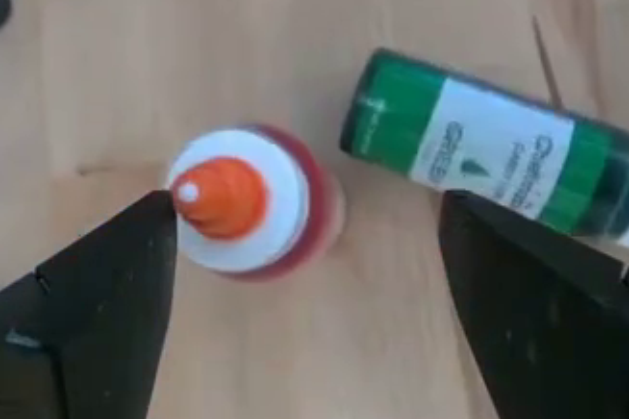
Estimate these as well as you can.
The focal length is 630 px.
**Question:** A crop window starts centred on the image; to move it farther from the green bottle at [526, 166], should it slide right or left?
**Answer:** Left.

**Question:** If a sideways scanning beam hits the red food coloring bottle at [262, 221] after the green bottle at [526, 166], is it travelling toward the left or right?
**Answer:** Left.

